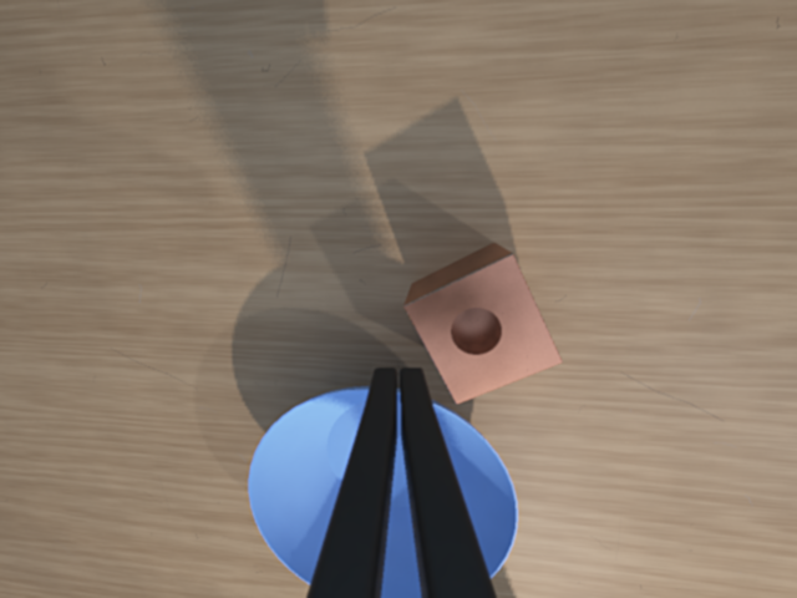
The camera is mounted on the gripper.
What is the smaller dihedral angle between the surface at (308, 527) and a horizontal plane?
55°
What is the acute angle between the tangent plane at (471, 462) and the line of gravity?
41°
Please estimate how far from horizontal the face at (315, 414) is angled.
51°
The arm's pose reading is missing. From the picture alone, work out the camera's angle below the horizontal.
74°
